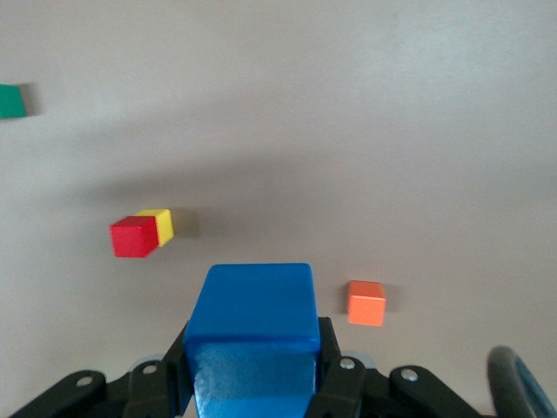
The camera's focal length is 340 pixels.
- Before I do anything, I need to know how wide the orange-red cube at (366,296) is. I need it in centimeters. Answer in JSON.
- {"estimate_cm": 5.5}
- Estimate the distance that separates the blue block at (252,341) and the yellow cube at (163,218). I need it in centimeters. Answer in JSON.
- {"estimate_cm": 46.0}
